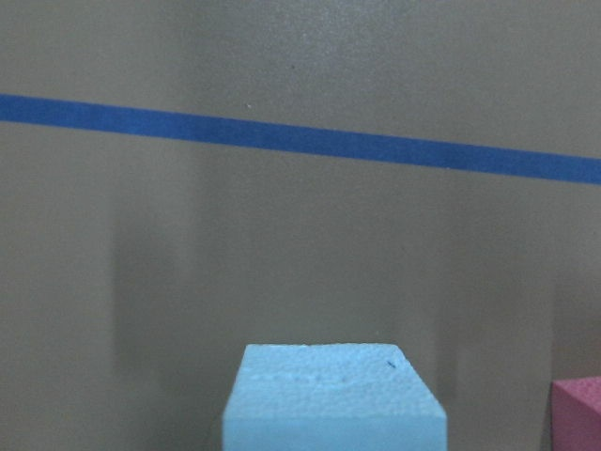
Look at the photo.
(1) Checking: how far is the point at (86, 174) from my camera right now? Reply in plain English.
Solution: Seen from the camera, the point at (86, 174) lies at a depth of 16.5 cm.
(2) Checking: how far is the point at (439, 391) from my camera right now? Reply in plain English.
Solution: Seen from the camera, the point at (439, 391) lies at a depth of 17.2 cm.
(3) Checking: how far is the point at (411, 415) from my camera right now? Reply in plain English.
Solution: Seen from the camera, the point at (411, 415) lies at a depth of 11.3 cm.
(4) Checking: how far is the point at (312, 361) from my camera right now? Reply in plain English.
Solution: Seen from the camera, the point at (312, 361) lies at a depth of 15.3 cm.
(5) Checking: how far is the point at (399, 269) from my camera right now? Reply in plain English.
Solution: Seen from the camera, the point at (399, 269) lies at a depth of 17.0 cm.
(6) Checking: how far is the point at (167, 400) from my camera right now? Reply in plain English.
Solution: Seen from the camera, the point at (167, 400) lies at a depth of 16.9 cm.
